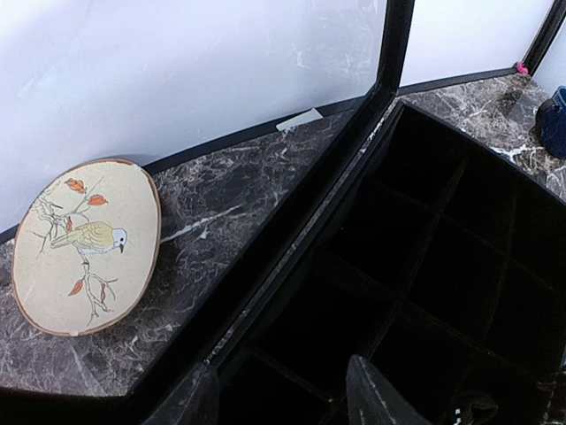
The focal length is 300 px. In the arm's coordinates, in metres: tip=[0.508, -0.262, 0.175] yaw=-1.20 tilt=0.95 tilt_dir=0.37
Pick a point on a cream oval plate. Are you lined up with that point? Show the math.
Cream oval plate: pixel (87, 247)
Spot straight below the gripper: (282, 374)
Error right in the image ~ -0.201 m
Error up in the image ~ 0.109 m
Image right, in the arm's axes = (cos(yaw), sin(yaw)) = (cos(-1.20), sin(-1.20)) = (0.362, -0.932)
Image up, in the arm's axes = (-sin(yaw), cos(yaw)) = (0.932, 0.362)
Move = error right * image right + error up * image up = -0.201 * (0.362, -0.932) + 0.109 * (0.932, 0.362) = (0.029, 0.227) m
Target = tip + move = (0.508, -0.262) + (0.029, 0.227) = (0.537, -0.035) m
Distance to move = sqrt(0.029**2 + 0.227**2) = 0.229 m
Lined up (within 0.02 m)? 0.229 >= 0.02, so no
